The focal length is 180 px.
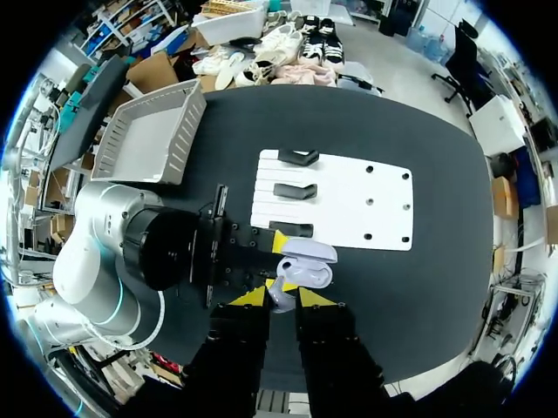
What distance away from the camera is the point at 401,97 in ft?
3.608

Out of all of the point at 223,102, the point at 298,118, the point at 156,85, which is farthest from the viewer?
the point at 156,85

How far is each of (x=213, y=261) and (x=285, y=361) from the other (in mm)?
285

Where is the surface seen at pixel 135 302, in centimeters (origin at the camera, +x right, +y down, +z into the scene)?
(-25.1, 14.3, 21.4)

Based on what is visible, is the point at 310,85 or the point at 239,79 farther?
the point at 239,79

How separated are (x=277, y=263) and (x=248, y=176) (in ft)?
0.688

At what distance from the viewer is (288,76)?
519mm

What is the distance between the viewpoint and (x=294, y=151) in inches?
11.57

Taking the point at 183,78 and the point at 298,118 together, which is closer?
the point at 298,118

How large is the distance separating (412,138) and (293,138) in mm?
273

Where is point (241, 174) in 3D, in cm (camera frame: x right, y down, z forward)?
(-7.8, -8.2, 32.9)

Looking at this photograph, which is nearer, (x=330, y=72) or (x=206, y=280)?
(x=206, y=280)

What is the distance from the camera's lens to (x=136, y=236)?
103mm

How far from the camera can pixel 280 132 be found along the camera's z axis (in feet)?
1.088

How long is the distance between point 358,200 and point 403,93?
1665mm

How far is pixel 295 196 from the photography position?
28.9 cm

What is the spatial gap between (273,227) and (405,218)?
0.800ft

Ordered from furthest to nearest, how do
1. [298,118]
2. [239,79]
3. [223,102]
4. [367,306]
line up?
[239,79]
[223,102]
[298,118]
[367,306]

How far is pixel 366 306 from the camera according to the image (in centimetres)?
28.7

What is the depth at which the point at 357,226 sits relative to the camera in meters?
0.295

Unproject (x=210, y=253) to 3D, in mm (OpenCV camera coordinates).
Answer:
(-70, 34, 166)

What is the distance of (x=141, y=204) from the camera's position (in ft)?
0.550

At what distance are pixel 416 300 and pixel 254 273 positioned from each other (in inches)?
13.43
